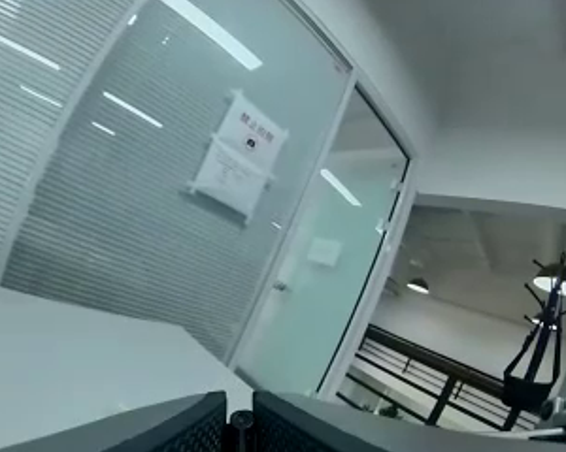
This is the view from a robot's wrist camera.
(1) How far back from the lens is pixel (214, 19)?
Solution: Pixel (214, 19) is at a depth of 1088 mm.
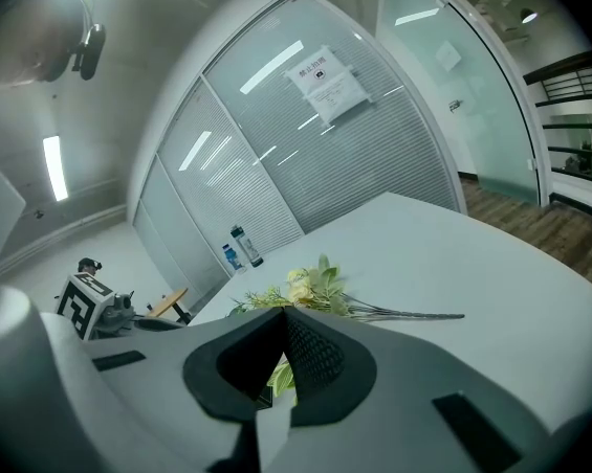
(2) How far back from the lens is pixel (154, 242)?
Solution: Pixel (154, 242) is at a depth of 2291 mm.
